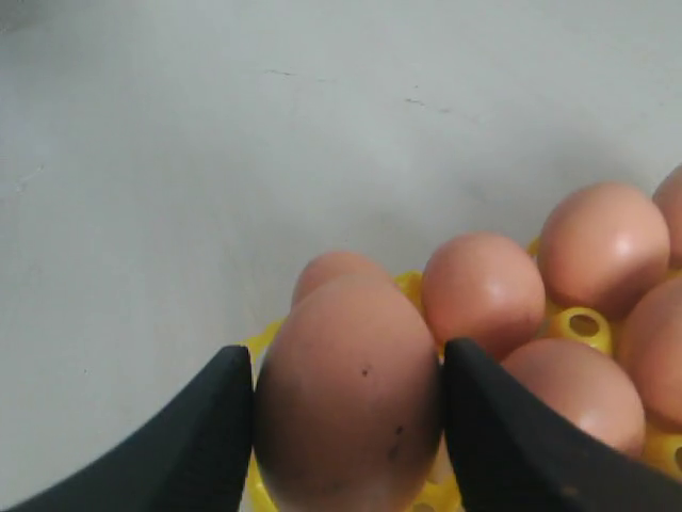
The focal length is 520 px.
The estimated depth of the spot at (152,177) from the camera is 36.0 centimetres.
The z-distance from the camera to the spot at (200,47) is 48.4 centimetres.
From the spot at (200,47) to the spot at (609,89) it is 34.2 centimetres.
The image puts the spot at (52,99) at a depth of 45.9 centimetres.
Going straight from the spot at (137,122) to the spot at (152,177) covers 7.7 centimetres.
